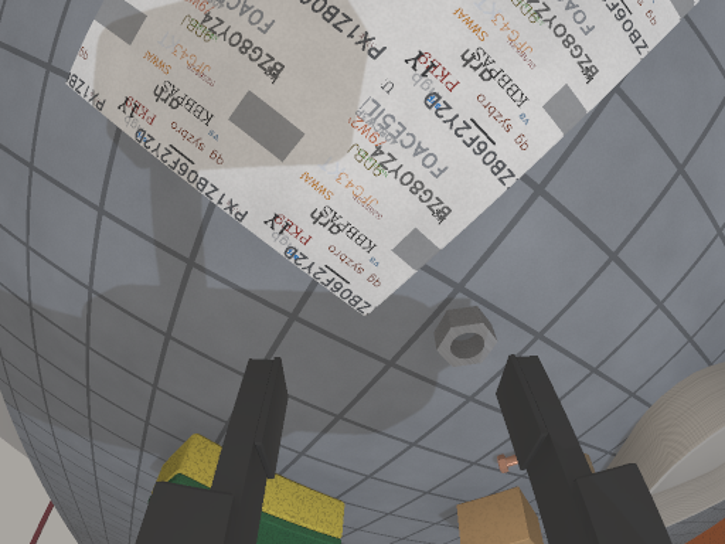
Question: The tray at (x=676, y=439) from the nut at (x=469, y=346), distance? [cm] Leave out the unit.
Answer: 14.2

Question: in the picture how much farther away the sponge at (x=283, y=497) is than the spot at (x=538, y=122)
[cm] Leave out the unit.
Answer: 10.8

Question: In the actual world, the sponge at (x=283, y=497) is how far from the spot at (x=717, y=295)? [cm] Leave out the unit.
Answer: 25.7

